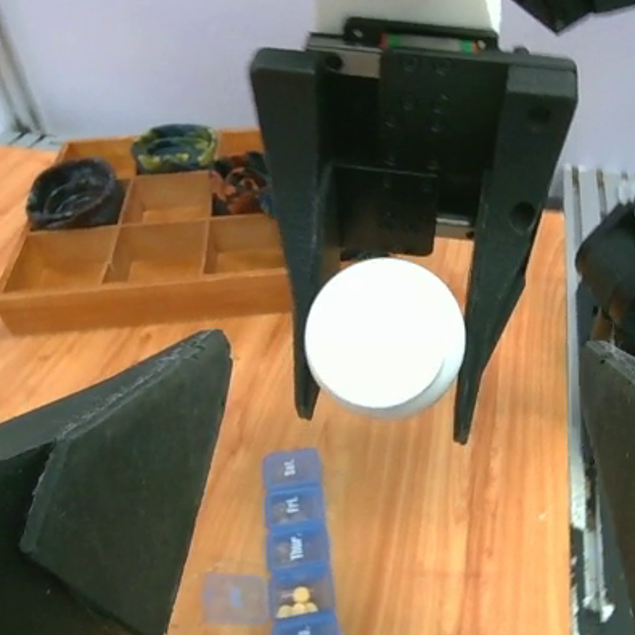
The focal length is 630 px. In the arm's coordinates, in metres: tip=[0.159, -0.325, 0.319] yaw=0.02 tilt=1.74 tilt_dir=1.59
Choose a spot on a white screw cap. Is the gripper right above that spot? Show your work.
White screw cap: pixel (385, 328)
Spot straight below the gripper: (395, 415)
Error right in the picture ≈ -0.004 m
Error up in the picture ≈ 0.018 m
Picture right, in the arm's axes = (cos(yaw), sin(yaw)) = (cos(0.02), sin(0.02)) = (1.000, 0.020)
Picture up, in the arm's axes = (-sin(yaw), cos(yaw)) = (-0.020, 1.000)
Move = error right * picture right + error up * picture up = -0.004 * (1.000, 0.020) + 0.018 * (-0.020, 1.000) = (-0.004, 0.018) m
Goal = tip + move = (0.159, -0.325) + (-0.004, 0.018) = (0.155, -0.307) m
Length of the move = sqrt((-0.004)^2 + 0.018^2) = 0.018 m
Lined up (within 0.02 m)? 0.018 < 0.02, so yes
